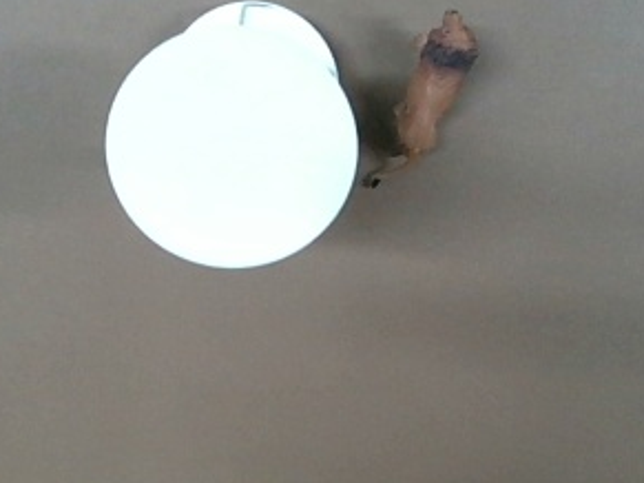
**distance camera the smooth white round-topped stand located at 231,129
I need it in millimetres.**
388 mm.

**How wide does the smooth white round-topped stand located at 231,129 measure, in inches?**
4.4 in.

